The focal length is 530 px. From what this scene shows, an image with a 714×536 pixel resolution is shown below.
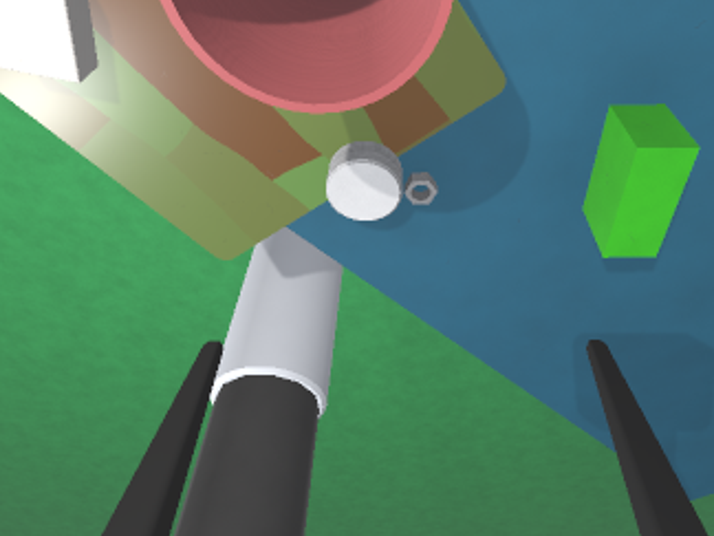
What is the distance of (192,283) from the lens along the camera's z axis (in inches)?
68.95

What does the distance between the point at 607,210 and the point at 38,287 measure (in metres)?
1.914

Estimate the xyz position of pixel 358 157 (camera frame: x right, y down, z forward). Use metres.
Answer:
(0.001, -0.057, 0.269)

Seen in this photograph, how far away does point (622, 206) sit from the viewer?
0.249m

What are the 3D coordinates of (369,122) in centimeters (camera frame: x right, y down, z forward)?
(0.7, -7.7, 27.4)

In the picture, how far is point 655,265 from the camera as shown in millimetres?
332

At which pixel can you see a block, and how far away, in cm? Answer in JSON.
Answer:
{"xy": [637, 179], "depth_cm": 23.8}

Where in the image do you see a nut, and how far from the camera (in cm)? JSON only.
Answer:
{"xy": [419, 181], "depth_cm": 28.8}

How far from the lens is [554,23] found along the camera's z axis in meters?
0.231

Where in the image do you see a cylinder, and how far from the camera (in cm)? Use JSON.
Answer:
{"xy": [364, 181], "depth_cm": 27.6}

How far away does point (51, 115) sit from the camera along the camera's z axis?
28.6 centimetres

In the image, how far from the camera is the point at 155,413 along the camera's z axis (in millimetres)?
2311

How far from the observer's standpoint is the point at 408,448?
2.436 meters

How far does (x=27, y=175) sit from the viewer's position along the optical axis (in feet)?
4.895

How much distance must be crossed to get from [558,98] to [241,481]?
290 millimetres
